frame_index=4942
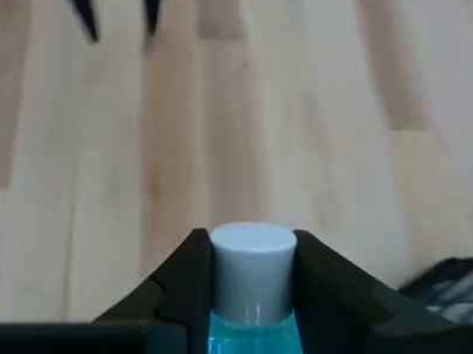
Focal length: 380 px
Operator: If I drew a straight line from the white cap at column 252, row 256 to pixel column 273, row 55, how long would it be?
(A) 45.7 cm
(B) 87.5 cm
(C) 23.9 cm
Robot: (C) 23.9 cm
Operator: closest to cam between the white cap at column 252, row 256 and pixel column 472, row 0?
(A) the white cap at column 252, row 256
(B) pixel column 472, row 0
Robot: (A) the white cap at column 252, row 256
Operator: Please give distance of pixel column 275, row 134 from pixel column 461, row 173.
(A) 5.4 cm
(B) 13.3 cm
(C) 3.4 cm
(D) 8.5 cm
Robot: (B) 13.3 cm
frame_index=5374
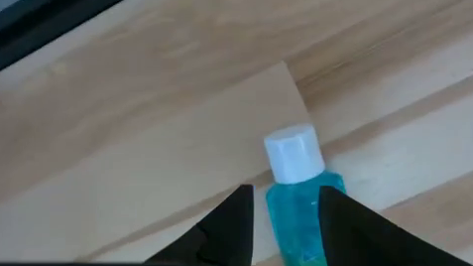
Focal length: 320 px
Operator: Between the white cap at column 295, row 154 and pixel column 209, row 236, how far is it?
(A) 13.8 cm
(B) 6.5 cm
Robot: (B) 6.5 cm
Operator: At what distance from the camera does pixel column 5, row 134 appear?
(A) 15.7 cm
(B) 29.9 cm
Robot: (A) 15.7 cm
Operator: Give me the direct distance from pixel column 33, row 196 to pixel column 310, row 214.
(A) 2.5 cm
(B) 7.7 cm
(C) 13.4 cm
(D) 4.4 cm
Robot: (C) 13.4 cm
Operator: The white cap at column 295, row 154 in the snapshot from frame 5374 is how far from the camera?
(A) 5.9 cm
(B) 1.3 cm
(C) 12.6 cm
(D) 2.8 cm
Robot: (C) 12.6 cm
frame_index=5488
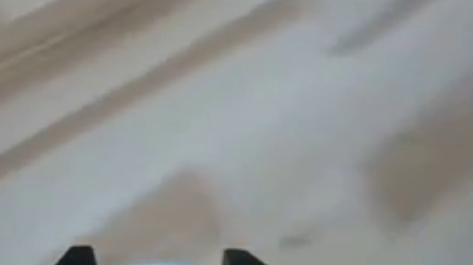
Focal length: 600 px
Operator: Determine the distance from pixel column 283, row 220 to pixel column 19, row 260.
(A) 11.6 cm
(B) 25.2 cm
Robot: (A) 11.6 cm
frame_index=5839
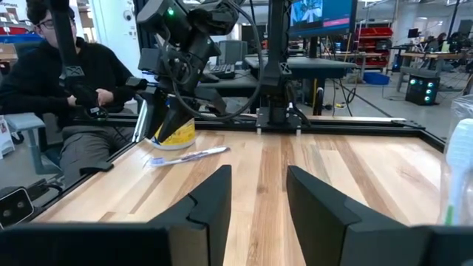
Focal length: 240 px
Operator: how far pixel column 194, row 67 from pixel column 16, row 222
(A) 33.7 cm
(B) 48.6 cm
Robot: (A) 33.7 cm
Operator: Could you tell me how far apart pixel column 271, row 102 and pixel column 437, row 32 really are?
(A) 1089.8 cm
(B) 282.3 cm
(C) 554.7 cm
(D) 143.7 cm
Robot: (C) 554.7 cm
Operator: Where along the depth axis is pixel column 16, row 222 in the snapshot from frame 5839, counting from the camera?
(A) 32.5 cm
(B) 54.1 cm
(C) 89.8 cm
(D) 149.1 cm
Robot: (A) 32.5 cm
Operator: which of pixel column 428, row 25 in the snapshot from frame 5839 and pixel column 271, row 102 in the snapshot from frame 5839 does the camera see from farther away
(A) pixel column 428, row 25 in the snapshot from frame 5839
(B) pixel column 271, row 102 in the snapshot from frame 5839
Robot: (A) pixel column 428, row 25 in the snapshot from frame 5839
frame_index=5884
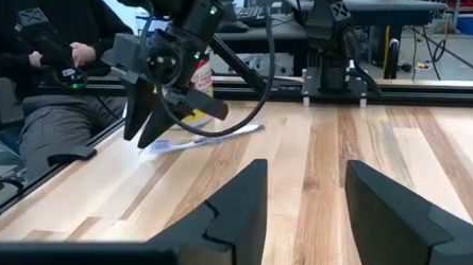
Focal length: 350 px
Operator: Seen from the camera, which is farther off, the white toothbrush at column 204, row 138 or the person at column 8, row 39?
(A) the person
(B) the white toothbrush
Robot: (A) the person
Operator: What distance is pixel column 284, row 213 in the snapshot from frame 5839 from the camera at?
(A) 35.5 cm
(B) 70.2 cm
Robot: (A) 35.5 cm
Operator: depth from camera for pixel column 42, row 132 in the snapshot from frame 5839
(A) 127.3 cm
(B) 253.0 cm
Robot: (A) 127.3 cm
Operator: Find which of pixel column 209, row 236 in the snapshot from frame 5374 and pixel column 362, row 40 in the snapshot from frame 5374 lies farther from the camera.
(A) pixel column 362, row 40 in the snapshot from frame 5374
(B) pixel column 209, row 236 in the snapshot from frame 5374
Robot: (A) pixel column 362, row 40 in the snapshot from frame 5374
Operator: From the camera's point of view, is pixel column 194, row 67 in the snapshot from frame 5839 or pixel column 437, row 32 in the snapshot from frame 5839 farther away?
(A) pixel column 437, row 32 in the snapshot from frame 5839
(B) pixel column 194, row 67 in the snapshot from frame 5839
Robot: (A) pixel column 437, row 32 in the snapshot from frame 5839
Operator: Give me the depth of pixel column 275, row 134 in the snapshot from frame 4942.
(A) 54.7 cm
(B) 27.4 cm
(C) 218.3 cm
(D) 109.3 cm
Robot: (B) 27.4 cm
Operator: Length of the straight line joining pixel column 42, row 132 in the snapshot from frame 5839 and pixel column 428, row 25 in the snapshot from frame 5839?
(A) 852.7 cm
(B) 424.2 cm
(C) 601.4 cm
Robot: (C) 601.4 cm
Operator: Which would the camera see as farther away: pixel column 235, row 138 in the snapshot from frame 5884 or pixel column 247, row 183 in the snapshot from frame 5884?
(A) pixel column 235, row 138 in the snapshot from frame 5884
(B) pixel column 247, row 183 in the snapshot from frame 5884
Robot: (A) pixel column 235, row 138 in the snapshot from frame 5884
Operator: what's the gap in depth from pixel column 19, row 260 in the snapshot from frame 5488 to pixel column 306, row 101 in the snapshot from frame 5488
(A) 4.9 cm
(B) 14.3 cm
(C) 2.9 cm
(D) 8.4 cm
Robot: (D) 8.4 cm
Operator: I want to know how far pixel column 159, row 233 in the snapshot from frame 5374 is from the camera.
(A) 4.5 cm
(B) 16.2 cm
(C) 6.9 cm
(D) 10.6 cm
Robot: (B) 16.2 cm
